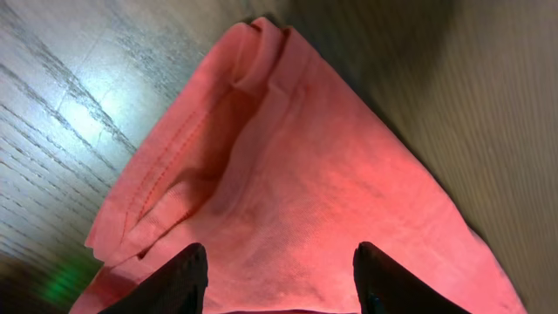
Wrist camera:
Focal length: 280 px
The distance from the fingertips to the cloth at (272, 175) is 7.3 cm.
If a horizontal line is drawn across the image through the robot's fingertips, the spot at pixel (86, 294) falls below it.
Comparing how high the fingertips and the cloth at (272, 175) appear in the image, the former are lower.
